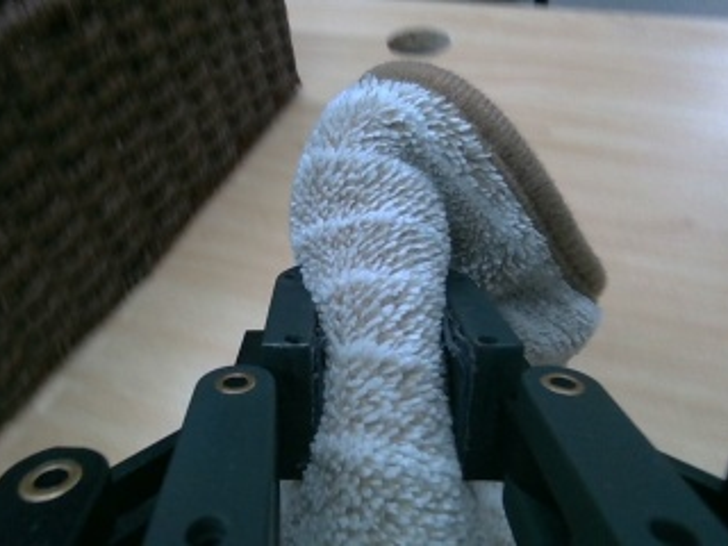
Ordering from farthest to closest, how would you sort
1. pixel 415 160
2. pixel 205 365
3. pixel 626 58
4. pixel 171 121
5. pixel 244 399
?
pixel 626 58 > pixel 171 121 > pixel 205 365 > pixel 415 160 > pixel 244 399

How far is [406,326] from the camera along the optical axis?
0.083m

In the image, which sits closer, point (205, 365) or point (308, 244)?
point (308, 244)

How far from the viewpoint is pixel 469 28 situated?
40.5 centimetres

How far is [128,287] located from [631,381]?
22.1 cm

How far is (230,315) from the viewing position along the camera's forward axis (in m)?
0.222

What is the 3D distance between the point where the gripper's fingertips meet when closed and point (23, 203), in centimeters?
14.5

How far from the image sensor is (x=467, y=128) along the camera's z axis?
0.087 m

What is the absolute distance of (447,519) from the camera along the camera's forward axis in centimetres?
7.3

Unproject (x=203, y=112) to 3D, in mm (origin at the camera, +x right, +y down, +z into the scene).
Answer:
(-86, -86, 259)

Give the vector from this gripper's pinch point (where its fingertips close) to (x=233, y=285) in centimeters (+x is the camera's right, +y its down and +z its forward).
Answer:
(-6.4, 0.0, 12.1)

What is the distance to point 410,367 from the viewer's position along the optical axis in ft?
0.264

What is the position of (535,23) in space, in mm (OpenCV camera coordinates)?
(136, -199, 403)

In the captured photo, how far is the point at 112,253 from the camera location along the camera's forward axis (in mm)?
220

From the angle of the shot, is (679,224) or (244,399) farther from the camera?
(679,224)

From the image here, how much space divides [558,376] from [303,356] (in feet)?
0.123

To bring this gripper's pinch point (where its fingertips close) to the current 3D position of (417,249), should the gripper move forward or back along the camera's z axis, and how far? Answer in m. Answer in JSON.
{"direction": "back", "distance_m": 0.026}

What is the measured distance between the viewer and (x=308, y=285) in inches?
3.61

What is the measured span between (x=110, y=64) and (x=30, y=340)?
0.386 feet

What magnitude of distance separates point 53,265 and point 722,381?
26.3 cm

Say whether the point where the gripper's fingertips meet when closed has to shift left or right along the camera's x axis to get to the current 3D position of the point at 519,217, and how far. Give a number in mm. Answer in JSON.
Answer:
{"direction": "right", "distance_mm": 28}

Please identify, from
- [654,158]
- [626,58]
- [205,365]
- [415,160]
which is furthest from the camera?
[626,58]

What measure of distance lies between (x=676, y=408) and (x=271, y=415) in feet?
0.581

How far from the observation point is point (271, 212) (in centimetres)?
26.7

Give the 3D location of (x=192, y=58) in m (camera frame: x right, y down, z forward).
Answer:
(-0.086, -0.107, 0.240)

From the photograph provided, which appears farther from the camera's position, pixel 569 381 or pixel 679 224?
pixel 679 224

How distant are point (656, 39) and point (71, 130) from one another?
0.392 meters
